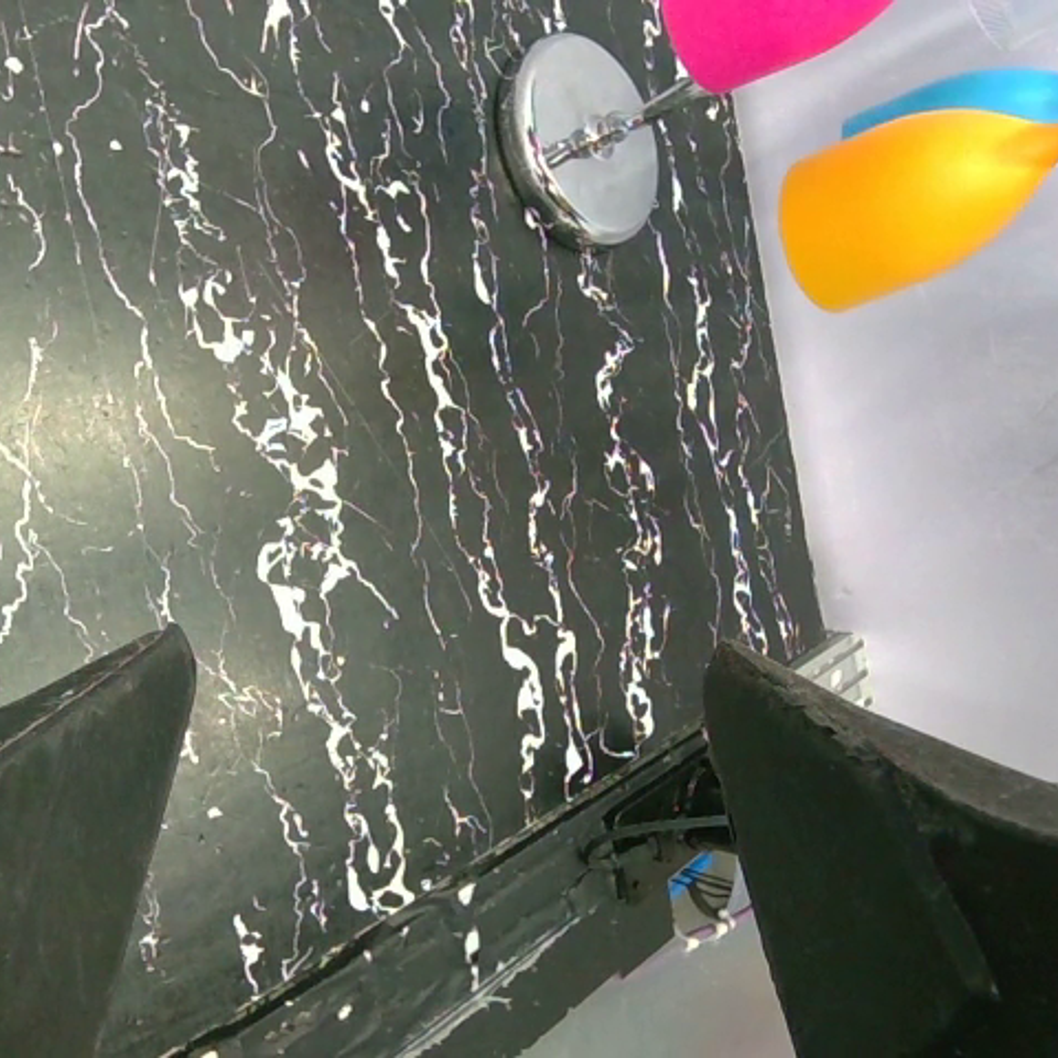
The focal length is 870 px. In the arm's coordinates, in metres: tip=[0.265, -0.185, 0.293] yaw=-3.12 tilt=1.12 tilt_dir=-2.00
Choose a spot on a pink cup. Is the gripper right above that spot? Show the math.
Pink cup: pixel (730, 42)
Where the gripper would land: (5, 619)
Gap right in the image ≈ 0.235 m
Gap up in the image ≈ 0.256 m
Image right, in the arm's axes = (cos(yaw), sin(yaw)) = (cos(-3.12), sin(-3.12)) = (-1.000, -0.022)
Image up, in the arm's axes = (-sin(yaw), cos(yaw)) = (0.022, -1.000)
Move = gap right × image right + gap up × image up = 0.235 × (-1.000, -0.022) + 0.256 × (0.022, -1.000) = (-0.229, -0.261) m
New position = tip + move = (0.265, -0.185) + (-0.229, -0.261) = (0.036, -0.446) m
Length of the move = √((-0.229)² + (-0.261)²) = 0.347 m
Lined up (within 0.02 m)? 0.347 ≥ 0.02, so no
